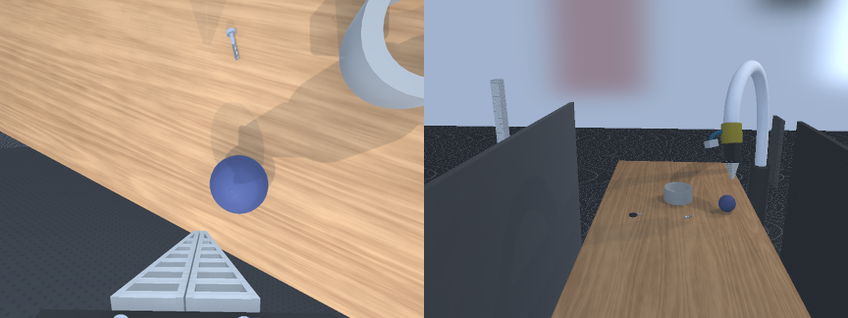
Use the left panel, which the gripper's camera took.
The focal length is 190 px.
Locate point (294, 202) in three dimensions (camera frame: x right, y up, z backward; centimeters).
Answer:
(8.7, -4.6, -20.3)

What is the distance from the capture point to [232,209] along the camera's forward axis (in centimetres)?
17.2

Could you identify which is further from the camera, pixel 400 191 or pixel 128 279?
pixel 128 279

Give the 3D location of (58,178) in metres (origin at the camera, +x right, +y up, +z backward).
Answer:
(-0.614, -0.081, -0.768)

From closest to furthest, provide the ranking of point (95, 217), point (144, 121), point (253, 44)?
point (253, 44), point (144, 121), point (95, 217)

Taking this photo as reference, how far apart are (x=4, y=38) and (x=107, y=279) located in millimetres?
507

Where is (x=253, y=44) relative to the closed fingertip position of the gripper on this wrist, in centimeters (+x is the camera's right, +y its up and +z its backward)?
(4.9, 16.1, -8.5)

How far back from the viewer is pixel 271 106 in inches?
7.81

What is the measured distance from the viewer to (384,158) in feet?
0.570

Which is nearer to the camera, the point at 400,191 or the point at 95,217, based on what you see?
the point at 400,191

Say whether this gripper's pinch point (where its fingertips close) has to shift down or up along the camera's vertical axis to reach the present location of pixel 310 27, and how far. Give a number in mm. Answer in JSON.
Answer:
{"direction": "up", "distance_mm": 166}

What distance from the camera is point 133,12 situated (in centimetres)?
23.5

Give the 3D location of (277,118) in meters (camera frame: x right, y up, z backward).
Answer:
(0.068, 0.042, -0.198)

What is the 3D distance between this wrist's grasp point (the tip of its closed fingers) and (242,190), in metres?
0.062

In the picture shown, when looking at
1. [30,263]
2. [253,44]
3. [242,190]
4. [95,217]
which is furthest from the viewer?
[95,217]

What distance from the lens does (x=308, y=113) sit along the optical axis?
18.8 cm

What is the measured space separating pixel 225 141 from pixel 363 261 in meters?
0.182

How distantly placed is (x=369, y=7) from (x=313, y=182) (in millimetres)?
141

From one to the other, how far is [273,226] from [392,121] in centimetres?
14.6

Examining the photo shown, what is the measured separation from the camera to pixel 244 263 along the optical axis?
65.6 centimetres

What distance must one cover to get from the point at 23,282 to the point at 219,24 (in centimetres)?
58.5

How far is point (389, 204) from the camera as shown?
0.177 m

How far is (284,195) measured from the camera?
205 mm

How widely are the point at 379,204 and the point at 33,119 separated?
479 millimetres

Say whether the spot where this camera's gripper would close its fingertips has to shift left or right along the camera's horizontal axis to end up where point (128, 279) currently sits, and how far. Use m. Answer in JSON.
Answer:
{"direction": "left", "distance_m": 0.197}

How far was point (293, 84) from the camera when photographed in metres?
0.189

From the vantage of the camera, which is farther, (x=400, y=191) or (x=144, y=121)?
(x=144, y=121)
